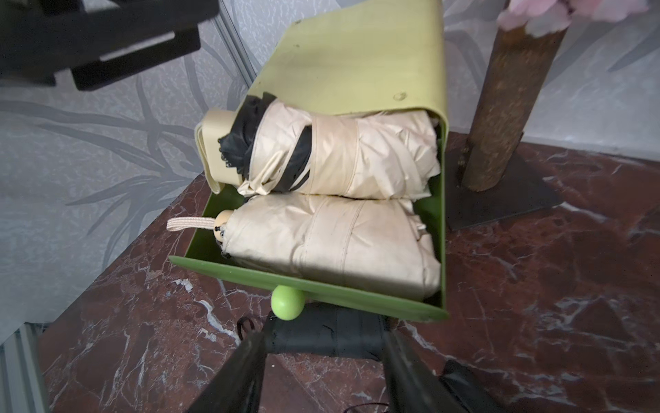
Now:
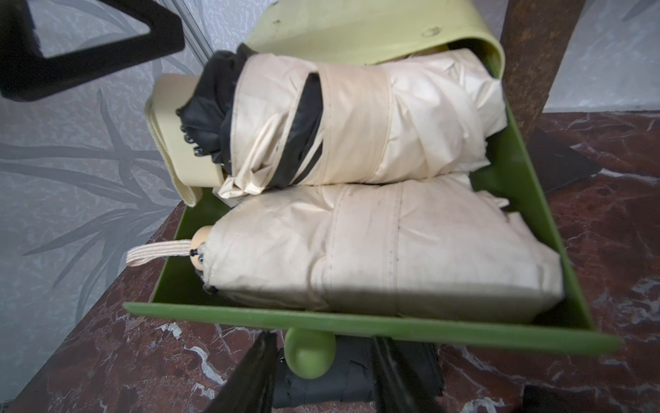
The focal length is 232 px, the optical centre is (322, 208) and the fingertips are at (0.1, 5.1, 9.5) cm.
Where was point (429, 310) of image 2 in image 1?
[362, 287]
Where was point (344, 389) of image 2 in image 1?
[315, 344]
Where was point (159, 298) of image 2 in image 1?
[190, 255]
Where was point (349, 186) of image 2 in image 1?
[328, 198]
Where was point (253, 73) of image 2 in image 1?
[269, 120]
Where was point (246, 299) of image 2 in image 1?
[249, 265]
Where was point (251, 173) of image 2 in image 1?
[261, 184]
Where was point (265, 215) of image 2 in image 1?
[268, 211]
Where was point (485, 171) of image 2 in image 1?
[426, 202]
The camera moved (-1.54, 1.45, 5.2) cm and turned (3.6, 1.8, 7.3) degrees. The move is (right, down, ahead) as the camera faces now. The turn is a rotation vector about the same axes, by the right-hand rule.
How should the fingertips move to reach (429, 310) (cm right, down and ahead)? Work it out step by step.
In image 1: (362, 287)
Lens distortion: small
With the camera's turn undone = (362, 287) rotated by (-3.6, -1.8, -7.3) degrees = (366, 298)
Shift in x = 366 - 429 = -63 px
Pixels from centre = 366 - 322 = 44 px
Depth = (focal length * move right - pixels from centre * move ahead) / shift = (232 * (-1.54) - 44 * 5.2) / (-63) = (-357.28 - 228.8) / (-63) = -586.08 / (-63) = 9.3 cm
Right of the camera ~ 4.3 cm
Down from the camera ~ 3.8 cm
Offset = (right, down, depth) - fingertips = (4.3, 3.8, 9.3) - (0.1, 5.1, 9.5) = (4.2, -1.3, -0.2) cm
Between the fingers? maybe
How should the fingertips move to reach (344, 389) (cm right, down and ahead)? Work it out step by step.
In image 1: (315, 344)
Lens distortion: small
With the camera's turn undone = (315, 344) rotated by (-3.6, -1.8, -7.3) degrees = (326, 365)
Shift in y = 365 - 389 = -24 px
Pixels from centre = 365 - 208 = 157 px
Depth = (focal length * move down - pixels from centre * move ahead) / shift = (232 * 1.45 - 157 * 5.2) / (-24) = (336.4 - 816.4) / (-24) = -480 / (-24) = 20.0 cm
Right of the camera ~ 2.0 cm
Down from the camera ~ 14.6 cm
Offset = (right, down, depth) - fingertips = (2.0, 14.6, 20.0) - (0.1, 5.1, 9.5) = (1.9, 9.5, 10.5) cm
Between the fingers? no
